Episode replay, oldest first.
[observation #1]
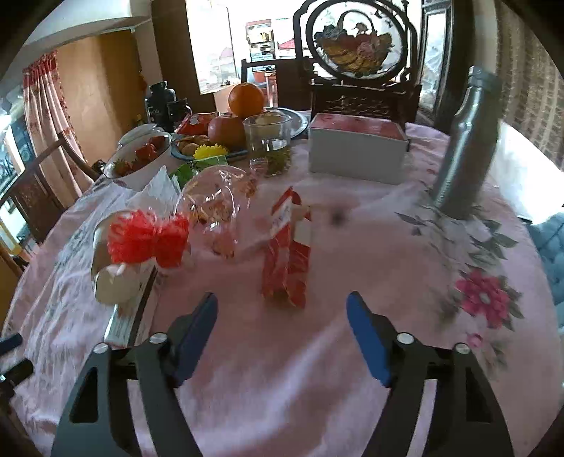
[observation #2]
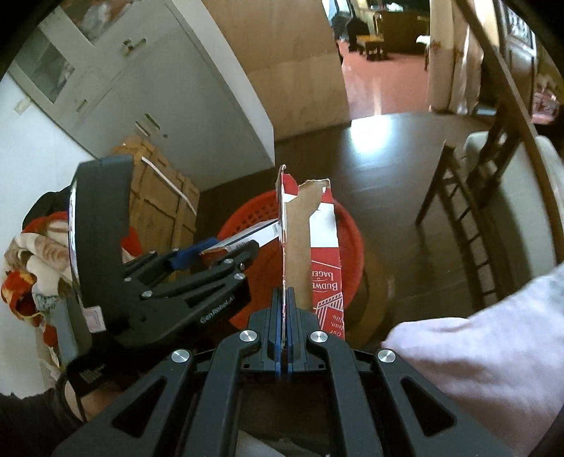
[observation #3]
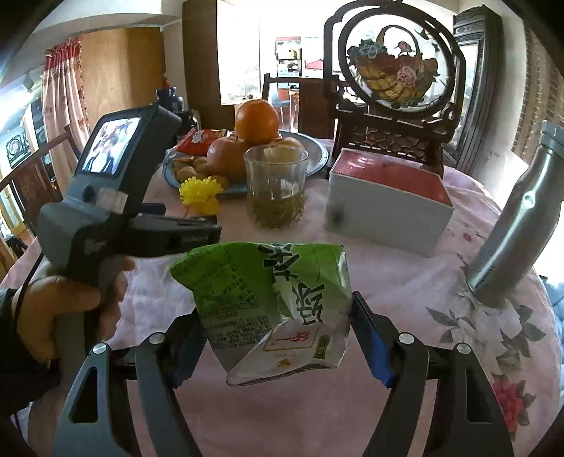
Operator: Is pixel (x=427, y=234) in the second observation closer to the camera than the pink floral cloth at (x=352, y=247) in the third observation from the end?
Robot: No.
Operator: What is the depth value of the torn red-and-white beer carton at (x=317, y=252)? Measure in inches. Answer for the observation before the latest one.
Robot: 4.9
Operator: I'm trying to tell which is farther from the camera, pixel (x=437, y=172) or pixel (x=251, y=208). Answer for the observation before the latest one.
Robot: pixel (x=437, y=172)
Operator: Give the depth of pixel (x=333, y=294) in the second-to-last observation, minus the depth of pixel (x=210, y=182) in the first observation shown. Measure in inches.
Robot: -2.6
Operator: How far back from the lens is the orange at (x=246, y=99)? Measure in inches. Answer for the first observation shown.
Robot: 13.2
